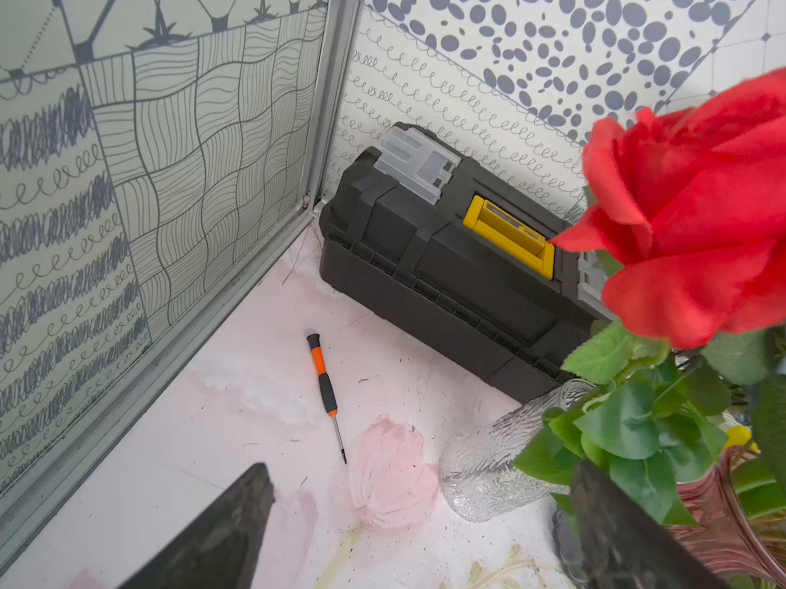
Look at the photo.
Prompt: In camera terms, does the TCP go up or down to point at the red flower? Answer in a sentence.
Response: In the gripper's camera frame, the direction toward the red flower is up.

Prompt: how far do the fingers have to go forward to get to the orange-and-black screwdriver
Answer in a sentence.
Response: The approach-axis offset between the TCP and the orange-and-black screwdriver is 22.1 cm.

Prompt: How far away from the fingertips is the black toolbox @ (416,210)? Answer in a sentence.
Response: The Euclidean distance from the gripper fingertips to the black toolbox is 30.0 cm.

Prompt: What's the left-right separation from the fingertips to the red flower? Answer in a sentence.
Response: Relative to the jaws, the side-to-side position of the red flower is 8.3 cm right.

